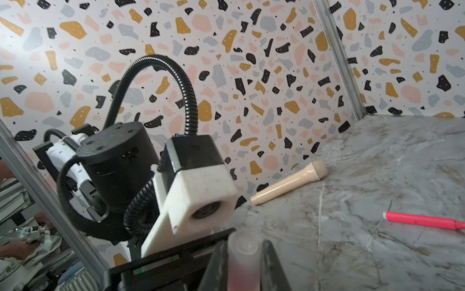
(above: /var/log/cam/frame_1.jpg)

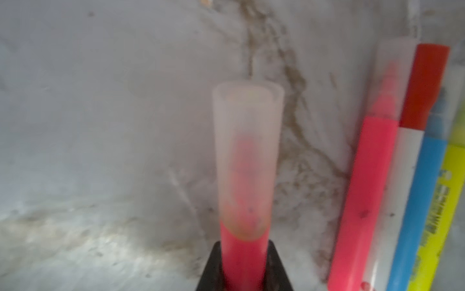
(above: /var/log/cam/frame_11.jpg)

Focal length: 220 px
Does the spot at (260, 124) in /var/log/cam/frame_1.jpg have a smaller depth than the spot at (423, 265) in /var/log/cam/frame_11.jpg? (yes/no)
No
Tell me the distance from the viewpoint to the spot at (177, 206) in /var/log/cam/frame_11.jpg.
10.1cm
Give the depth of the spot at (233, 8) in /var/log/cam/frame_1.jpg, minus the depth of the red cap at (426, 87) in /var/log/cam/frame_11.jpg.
59.6cm
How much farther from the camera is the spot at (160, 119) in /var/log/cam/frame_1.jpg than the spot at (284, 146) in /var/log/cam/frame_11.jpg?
58.6cm
